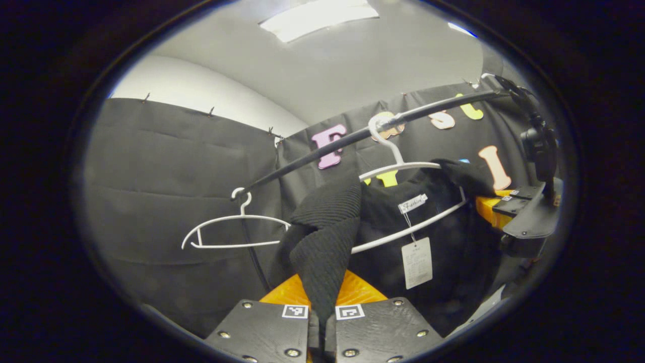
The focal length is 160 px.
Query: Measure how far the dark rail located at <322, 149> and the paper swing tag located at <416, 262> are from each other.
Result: About 273 mm
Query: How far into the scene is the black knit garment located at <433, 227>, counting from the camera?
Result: About 193 mm
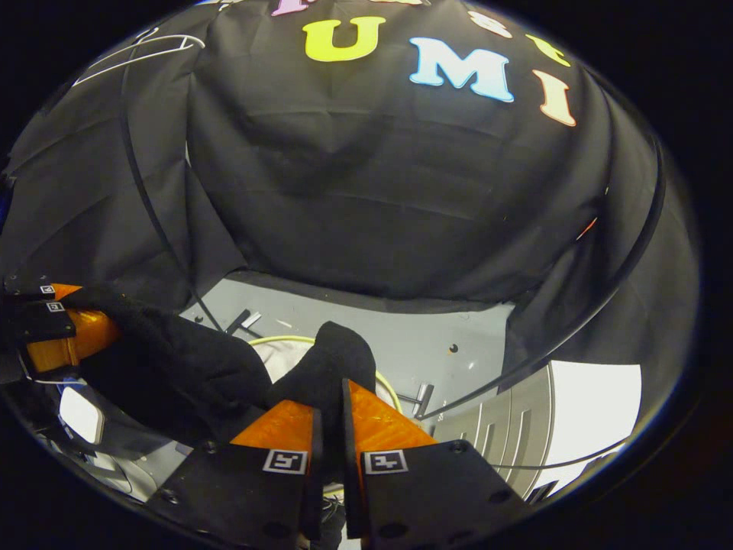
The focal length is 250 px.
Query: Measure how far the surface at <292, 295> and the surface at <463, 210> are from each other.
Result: About 833 mm
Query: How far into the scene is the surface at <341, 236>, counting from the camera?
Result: About 952 mm
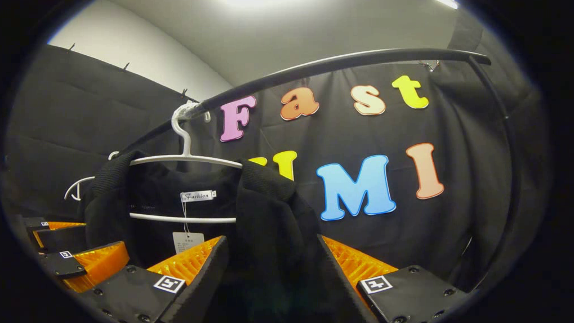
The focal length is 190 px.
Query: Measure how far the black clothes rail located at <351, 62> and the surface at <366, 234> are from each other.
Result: About 799 mm
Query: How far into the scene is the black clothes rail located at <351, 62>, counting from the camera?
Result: About 153 mm
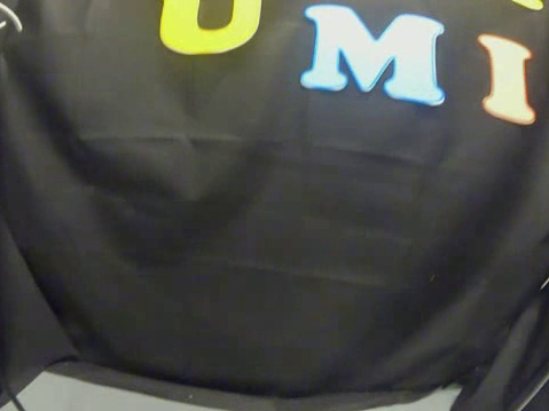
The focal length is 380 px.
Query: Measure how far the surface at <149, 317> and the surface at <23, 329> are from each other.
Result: About 450 mm
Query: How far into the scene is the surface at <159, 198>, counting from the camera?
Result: About 903 mm
